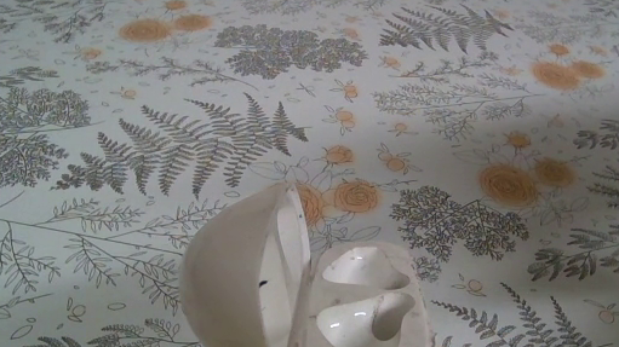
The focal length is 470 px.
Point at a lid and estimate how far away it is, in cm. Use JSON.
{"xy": [245, 277], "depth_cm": 6.6}
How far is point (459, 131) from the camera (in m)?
0.36
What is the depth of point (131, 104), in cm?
33.4
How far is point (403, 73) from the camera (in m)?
0.41
